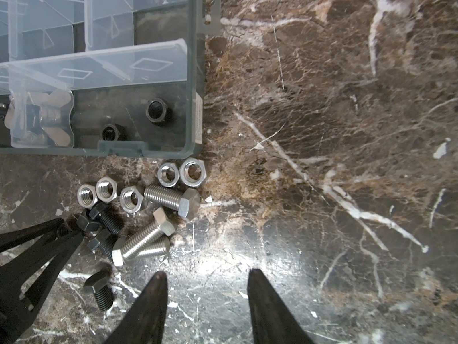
1. If the robot grabbed at the view's centre and missed the silver screw at [125, 247], which way should the next attempt move, left or right?
left
2. If the photo were a map with north at the top, would the black nut at [87, 224] be north of the short black hex-head bolt at [95, 285]?
yes
